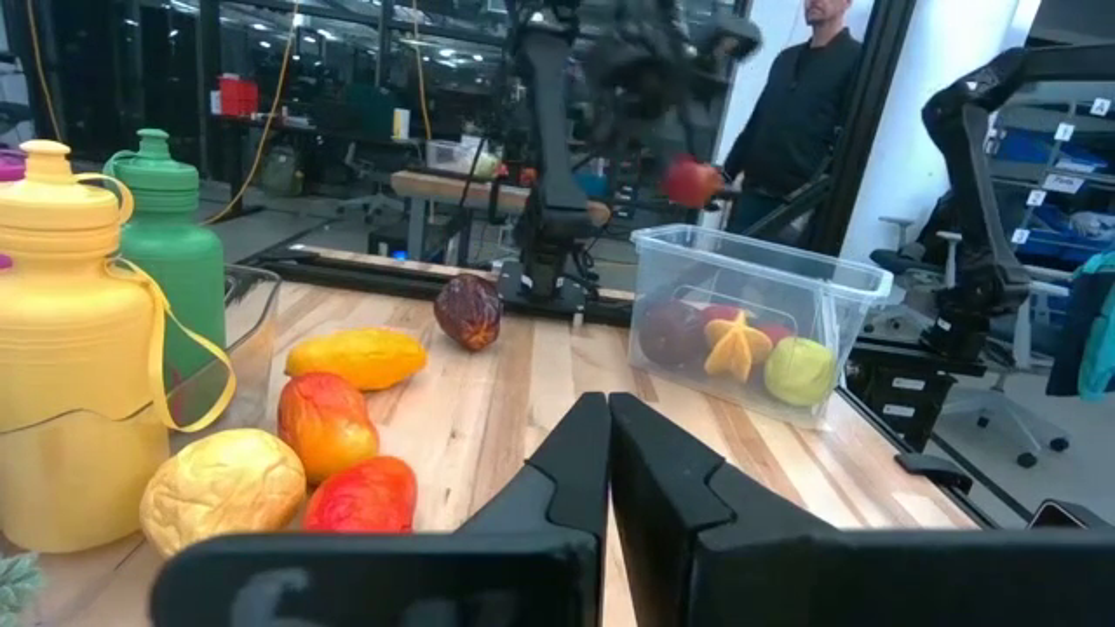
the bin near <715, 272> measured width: 21.5 cm.
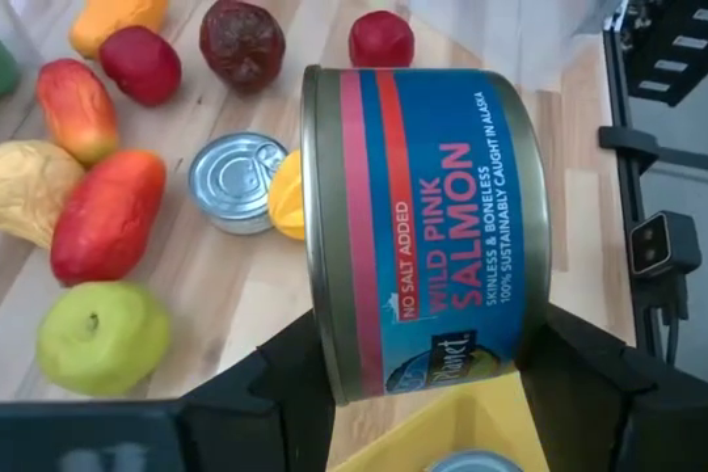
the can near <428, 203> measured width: 4.4 cm.
